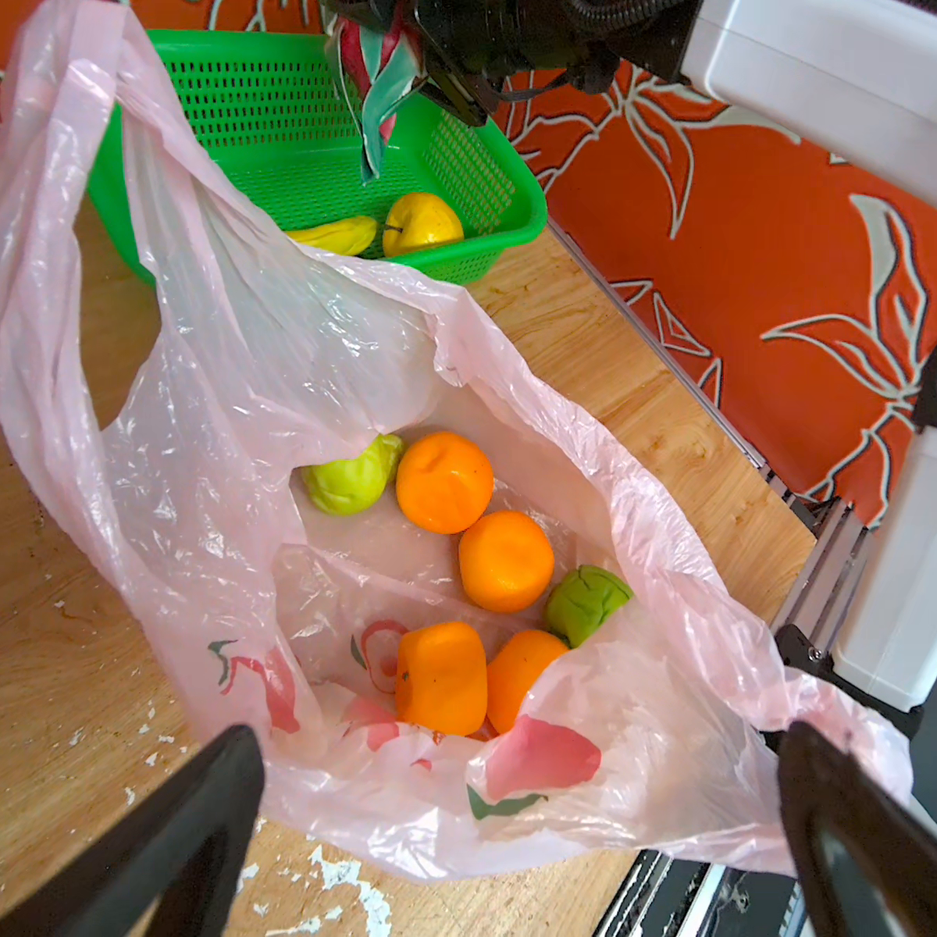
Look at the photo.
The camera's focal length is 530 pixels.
Question: What about the pink plastic bag at (256, 341), within 14 centimetres of the jaw tips?
[A] No [B] Yes
Answer: [A] No

Question: Advance the TCP 10 centimetres along its approach direction: would it remain short of the round green fruit at (588, 599)?
[A] Yes [B] No
Answer: [A] Yes

Question: Looking at this photo, what's the depth of the green pear at (350, 478)?
[A] 99.8 centimetres [B] 38.5 centimetres [C] 62.0 centimetres
Answer: [B] 38.5 centimetres

Question: Could you tell me the side and height adjustment to line the gripper up with the pink-and-green dragon fruit at (381, 64)?
[A] left by 9.4 centimetres and down by 15.3 centimetres [B] right by 9.4 centimetres and down by 15.3 centimetres [C] right by 9.4 centimetres and up by 15.3 centimetres [D] left by 9.4 centimetres and up by 15.3 centimetres
Answer: [D] left by 9.4 centimetres and up by 15.3 centimetres

Question: Would the pink-and-green dragon fruit at (381, 64) remain out ahead of the end effector after it moves 50 centimetres forward?
[A] Yes [B] No
Answer: [B] No

